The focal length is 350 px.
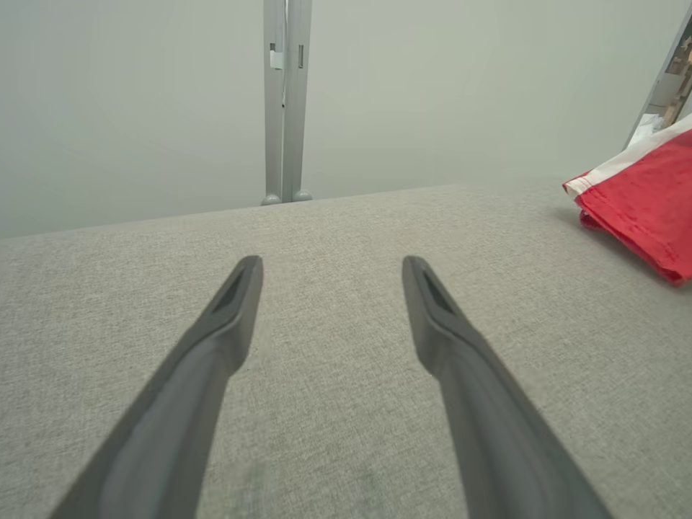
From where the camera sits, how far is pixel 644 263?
13.82 inches

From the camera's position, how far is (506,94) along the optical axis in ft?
2.650

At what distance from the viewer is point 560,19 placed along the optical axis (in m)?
0.757

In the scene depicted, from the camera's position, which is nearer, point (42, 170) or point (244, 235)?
point (244, 235)

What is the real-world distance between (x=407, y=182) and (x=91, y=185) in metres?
0.630

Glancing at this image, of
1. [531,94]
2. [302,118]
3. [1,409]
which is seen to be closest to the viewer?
[1,409]

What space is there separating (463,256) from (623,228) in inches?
6.98

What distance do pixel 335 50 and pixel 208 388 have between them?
2.139 ft

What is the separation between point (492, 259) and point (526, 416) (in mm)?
271

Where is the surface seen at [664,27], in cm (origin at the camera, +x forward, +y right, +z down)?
(88.4, 80.2, -58.3)

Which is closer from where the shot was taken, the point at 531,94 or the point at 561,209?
the point at 561,209

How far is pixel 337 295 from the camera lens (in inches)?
9.78

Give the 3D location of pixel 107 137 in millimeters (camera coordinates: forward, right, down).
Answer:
(499, -365, -188)

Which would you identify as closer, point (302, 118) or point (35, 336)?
point (35, 336)

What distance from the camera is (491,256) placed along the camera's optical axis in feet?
1.051

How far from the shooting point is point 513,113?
0.848 metres

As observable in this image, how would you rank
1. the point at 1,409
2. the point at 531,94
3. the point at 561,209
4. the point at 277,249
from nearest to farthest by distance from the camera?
1. the point at 1,409
2. the point at 277,249
3. the point at 561,209
4. the point at 531,94

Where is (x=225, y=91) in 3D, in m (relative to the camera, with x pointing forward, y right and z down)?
(0.544, -0.195, -0.272)

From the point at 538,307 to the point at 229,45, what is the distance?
0.541 m

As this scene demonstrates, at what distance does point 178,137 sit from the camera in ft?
1.795

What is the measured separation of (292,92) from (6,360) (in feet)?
1.832

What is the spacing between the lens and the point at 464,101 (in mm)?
771

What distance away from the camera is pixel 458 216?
39.1 centimetres
